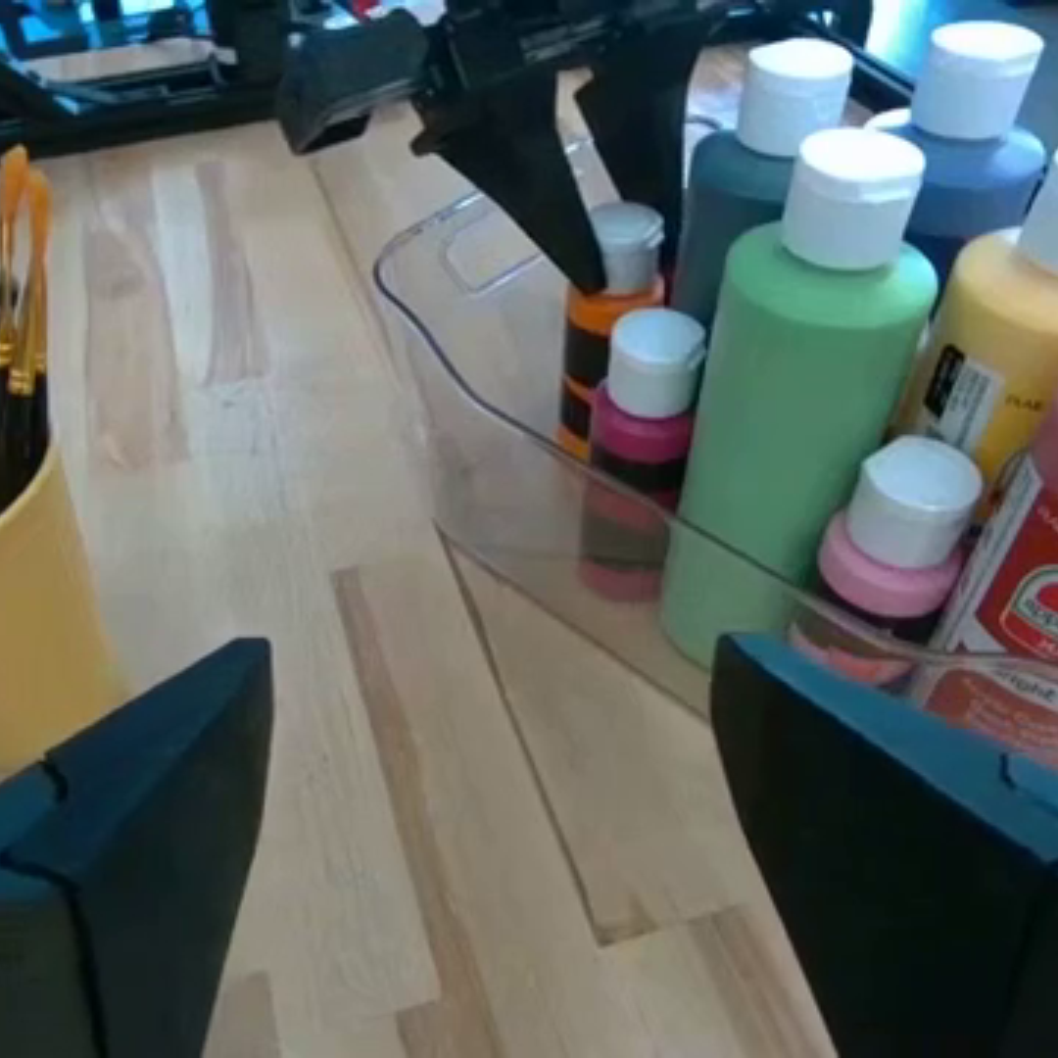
The bottle at (830,289) less wide than 2 centimeters? Answer in JSON.
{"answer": false}

